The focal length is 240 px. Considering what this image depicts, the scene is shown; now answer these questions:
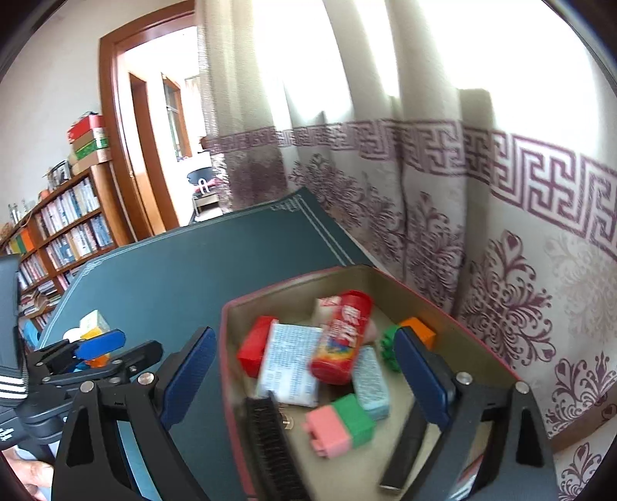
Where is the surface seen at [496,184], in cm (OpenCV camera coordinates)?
(13.7, -5.7, 12.0)

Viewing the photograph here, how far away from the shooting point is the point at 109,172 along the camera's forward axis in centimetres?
102.8

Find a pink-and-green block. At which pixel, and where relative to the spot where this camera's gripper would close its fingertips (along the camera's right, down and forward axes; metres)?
[339, 424], offset (0.023, 0.070, 0.000)

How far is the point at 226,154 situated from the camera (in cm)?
57.0

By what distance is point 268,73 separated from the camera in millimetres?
486

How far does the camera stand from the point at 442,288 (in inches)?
8.92

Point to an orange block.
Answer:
[418,330]

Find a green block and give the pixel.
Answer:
[390,343]

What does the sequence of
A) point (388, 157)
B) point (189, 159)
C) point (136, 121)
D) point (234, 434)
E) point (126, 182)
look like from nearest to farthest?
point (234, 434) < point (388, 157) < point (126, 182) < point (136, 121) < point (189, 159)

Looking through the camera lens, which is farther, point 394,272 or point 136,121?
point 136,121

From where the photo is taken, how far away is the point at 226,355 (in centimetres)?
17.7

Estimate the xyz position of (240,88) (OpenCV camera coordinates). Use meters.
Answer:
(-0.168, -0.459, 0.480)

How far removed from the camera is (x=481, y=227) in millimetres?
164

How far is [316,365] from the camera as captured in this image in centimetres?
16.7

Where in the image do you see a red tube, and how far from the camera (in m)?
[341,339], 0.179 m

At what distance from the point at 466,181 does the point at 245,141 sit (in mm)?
557

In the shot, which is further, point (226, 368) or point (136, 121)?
point (136, 121)

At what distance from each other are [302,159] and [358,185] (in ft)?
0.811

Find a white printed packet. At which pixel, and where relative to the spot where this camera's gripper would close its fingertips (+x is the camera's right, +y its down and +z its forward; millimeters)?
[291,364], offset (-12, 49, 59)

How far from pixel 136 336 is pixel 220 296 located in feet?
0.517

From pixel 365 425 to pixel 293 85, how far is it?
0.593 metres

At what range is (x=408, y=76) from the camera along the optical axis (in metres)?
0.144

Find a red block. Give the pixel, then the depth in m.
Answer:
[255,345], 0.213 m
